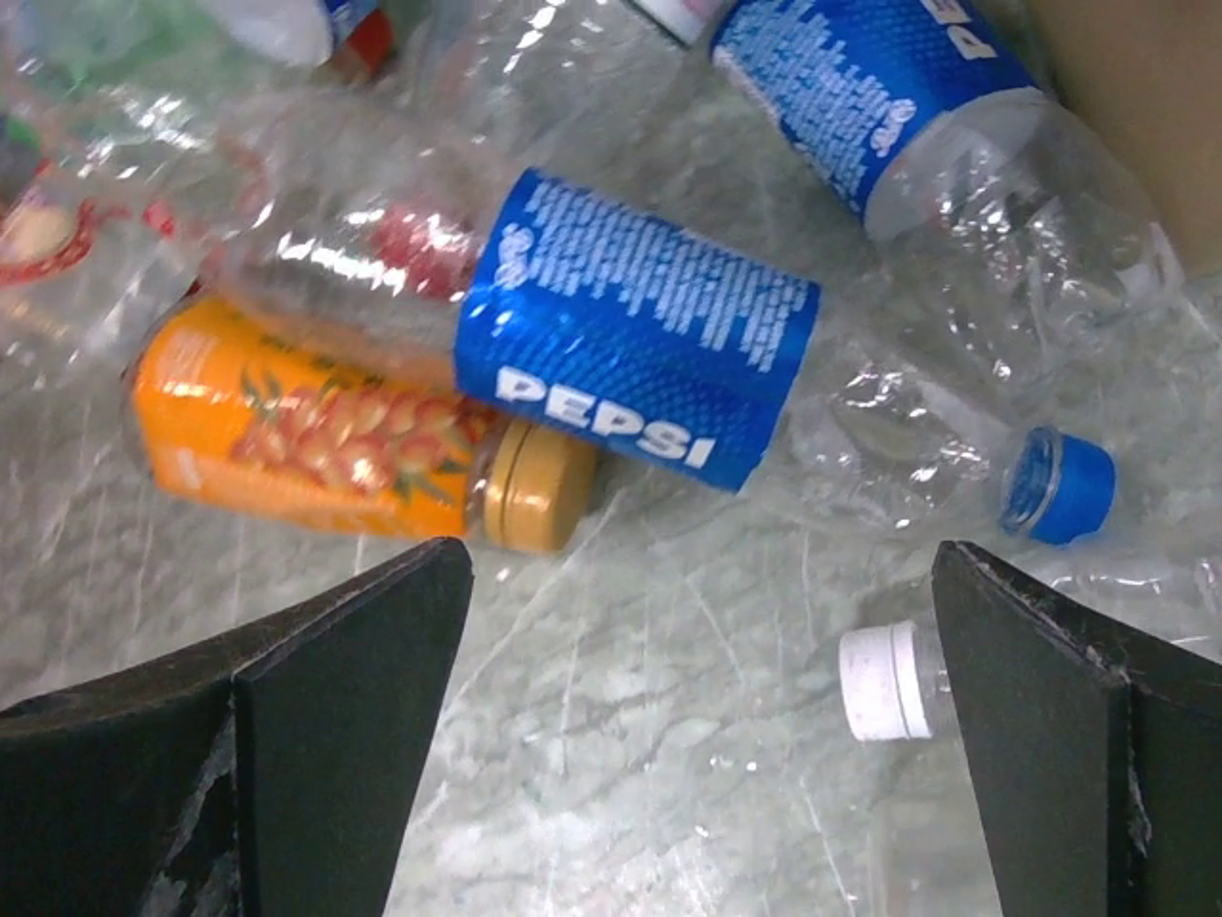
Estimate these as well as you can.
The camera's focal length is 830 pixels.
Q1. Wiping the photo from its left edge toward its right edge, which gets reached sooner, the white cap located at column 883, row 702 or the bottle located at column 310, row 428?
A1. the bottle

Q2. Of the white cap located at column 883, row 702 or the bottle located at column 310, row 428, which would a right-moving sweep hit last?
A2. the white cap

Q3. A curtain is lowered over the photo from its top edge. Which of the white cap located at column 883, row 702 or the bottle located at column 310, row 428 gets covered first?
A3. the bottle

